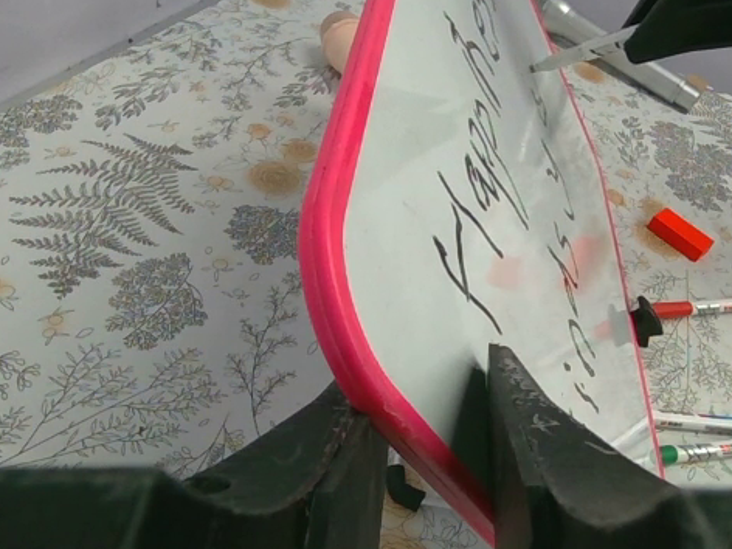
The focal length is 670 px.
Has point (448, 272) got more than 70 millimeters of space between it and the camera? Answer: yes
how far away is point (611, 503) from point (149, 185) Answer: 439 millimeters
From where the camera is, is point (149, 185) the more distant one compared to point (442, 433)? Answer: yes
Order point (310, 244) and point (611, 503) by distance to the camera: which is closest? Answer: point (611, 503)
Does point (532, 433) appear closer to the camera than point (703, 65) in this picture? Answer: yes
